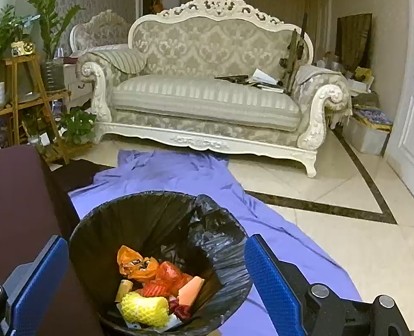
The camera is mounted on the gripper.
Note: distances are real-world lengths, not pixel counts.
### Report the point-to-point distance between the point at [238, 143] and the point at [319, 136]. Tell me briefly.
I'd say 54 centimeters.

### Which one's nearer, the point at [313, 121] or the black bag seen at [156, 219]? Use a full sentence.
It looks like the black bag seen at [156, 219] is nearer.

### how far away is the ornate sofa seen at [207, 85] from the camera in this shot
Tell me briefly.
It's roughly 162 centimeters from the lens.

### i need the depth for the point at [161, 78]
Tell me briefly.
Around 171 centimeters.

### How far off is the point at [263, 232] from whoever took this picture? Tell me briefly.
Estimated at 117 centimeters.

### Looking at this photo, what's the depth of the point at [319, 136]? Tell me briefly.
Around 154 centimeters.

